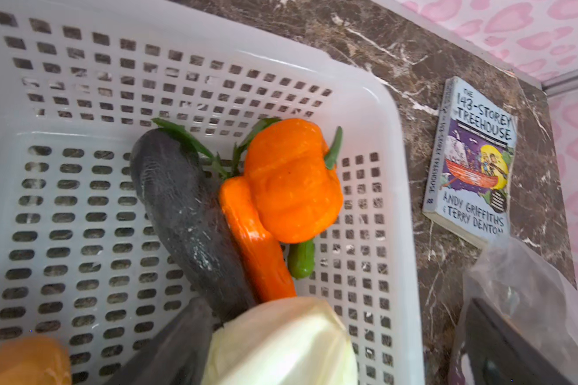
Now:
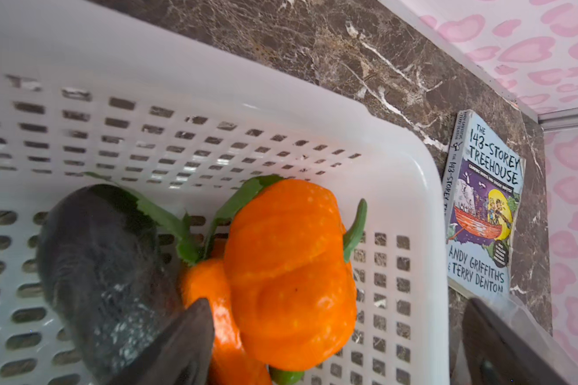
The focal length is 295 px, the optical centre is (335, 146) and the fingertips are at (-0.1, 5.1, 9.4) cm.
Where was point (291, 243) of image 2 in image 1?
[284, 145]
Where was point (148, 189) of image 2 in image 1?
[192, 134]
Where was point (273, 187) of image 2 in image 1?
[274, 123]
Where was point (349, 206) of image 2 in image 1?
[330, 131]
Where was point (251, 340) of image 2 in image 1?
[265, 215]
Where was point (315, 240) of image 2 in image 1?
[300, 143]
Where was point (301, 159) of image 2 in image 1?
[290, 99]
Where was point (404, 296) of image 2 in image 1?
[378, 195]
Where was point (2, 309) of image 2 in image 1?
[111, 211]
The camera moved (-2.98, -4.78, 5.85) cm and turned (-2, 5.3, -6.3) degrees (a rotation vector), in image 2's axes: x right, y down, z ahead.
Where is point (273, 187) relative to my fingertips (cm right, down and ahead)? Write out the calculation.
Same point in image 1: (274, 123)
Lens distortion: small
Without the rotation = (274, 123) rotated by (2, -5.3, 6.3) degrees = (248, 104)
Parallax in y = 104 - 187 = -83 px
Pixels from centre = 104 - 146 = -42 px
Depth = (focal length * move down - pixels from centre * move ahead) / parallax = (295 * (-4.78) - (-42) * 5.85) / (-83) = (-1410.1 - (-245.7)) / (-83) = -1164.4 / (-83) = 14.0 cm
Right of the camera ~ -2.9 cm
Down from the camera ~ 1.8 cm
Offset = (right, down, depth) - fingertips = (-2.9, 1.8, 14.0) - (-0.1, 5.1, 9.4) = (-2.8, -3.3, 4.6) cm
Would closing now pinch that exact spot? no
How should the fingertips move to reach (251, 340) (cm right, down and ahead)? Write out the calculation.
Same point in image 1: (265, 215)
Lens distortion: small
Without the rotation = (265, 215) rotated by (2, -5.3, 6.3) degrees = (229, 196)
Parallax in y = 196 - 340 = -144 px
Pixels from centre = 196 - 146 = 50 px
Depth = (focal length * move down - pixels from centre * move ahead) / parallax = (295 * (-4.78) - 50 * 5.85) / (-144) = (-1410.1 - 292.5) / (-144) = -1702.6 / (-144) = 11.8 cm
Right of the camera ~ -3.3 cm
Down from the camera ~ 7.3 cm
Offset = (right, down, depth) - fingertips = (-3.3, 7.3, 11.8) - (-0.1, 5.1, 9.4) = (-3.2, 2.2, 2.4) cm
Would closing now pinch that exact spot? no
